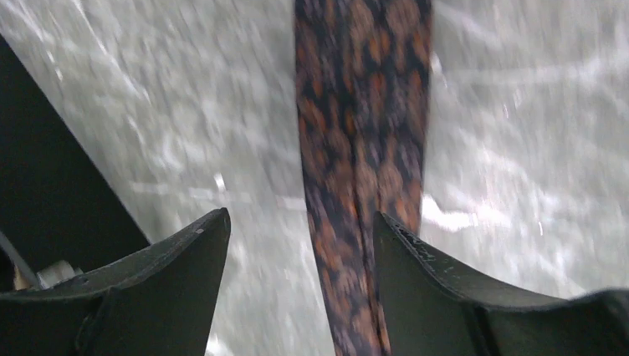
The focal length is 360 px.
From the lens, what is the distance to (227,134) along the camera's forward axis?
0.713ft

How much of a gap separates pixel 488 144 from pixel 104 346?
0.195 metres

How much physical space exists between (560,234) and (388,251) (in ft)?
0.470

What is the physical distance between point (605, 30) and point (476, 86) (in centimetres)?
6.4

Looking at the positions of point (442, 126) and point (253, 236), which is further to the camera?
point (253, 236)

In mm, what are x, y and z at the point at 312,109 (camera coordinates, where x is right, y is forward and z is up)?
(-1, 205, 39)

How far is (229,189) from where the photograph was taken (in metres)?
0.226

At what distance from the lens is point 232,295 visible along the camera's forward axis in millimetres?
243

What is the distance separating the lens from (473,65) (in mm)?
189

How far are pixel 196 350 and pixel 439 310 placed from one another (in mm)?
77

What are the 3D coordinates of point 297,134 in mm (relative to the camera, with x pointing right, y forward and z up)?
(-10, 211, 26)

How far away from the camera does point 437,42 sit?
189 mm

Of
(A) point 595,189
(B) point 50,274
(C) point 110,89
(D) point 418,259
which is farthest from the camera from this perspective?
(C) point 110,89

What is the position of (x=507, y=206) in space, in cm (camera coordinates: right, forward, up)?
(10.9, 20.3, -1.6)

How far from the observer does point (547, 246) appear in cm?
20.6

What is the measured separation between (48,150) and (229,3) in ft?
0.447

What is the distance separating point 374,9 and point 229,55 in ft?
0.276

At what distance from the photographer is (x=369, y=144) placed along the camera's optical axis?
20.6 centimetres

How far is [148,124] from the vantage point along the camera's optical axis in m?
0.223

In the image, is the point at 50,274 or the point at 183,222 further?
the point at 183,222

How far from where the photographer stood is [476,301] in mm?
61

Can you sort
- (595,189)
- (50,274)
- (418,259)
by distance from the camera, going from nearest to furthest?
(418,259) < (50,274) < (595,189)
